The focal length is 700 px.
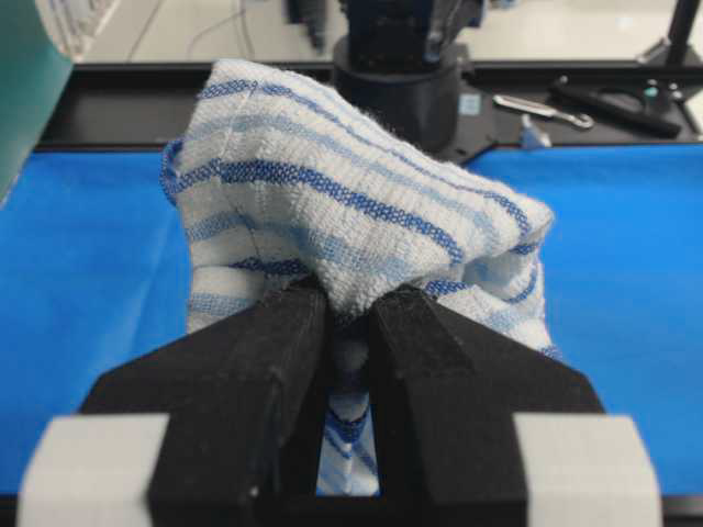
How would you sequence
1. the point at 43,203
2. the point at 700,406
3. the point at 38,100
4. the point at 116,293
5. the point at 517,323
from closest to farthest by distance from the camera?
the point at 700,406 → the point at 517,323 → the point at 116,293 → the point at 43,203 → the point at 38,100

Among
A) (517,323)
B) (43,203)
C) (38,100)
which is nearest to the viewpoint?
(517,323)

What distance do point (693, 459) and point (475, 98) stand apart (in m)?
0.701

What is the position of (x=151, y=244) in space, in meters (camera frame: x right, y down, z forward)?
(-0.163, -0.013, 0.608)

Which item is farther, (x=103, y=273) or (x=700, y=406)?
(x=103, y=273)

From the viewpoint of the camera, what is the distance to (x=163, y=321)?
134 mm

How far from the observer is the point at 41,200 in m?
0.661

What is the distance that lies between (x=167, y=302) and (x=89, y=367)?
32 millimetres

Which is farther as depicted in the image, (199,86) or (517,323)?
(199,86)

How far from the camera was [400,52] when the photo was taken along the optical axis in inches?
24.66

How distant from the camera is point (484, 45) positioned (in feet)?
8.695

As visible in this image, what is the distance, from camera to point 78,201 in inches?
25.97

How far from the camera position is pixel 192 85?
0.837 meters

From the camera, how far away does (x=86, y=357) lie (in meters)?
0.104

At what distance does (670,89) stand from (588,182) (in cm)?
24.1

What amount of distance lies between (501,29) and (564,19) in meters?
0.277

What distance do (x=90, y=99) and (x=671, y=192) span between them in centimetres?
63.7

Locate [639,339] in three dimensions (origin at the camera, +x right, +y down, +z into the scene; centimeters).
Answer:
(4.7, 1.3, 10.8)

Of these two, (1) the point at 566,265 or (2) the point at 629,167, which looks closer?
(1) the point at 566,265

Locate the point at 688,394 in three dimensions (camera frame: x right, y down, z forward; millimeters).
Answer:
(45, 17, 89)

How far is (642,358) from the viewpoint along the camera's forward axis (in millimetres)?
100

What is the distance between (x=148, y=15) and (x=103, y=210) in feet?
7.935

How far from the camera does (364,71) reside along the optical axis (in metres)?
0.634
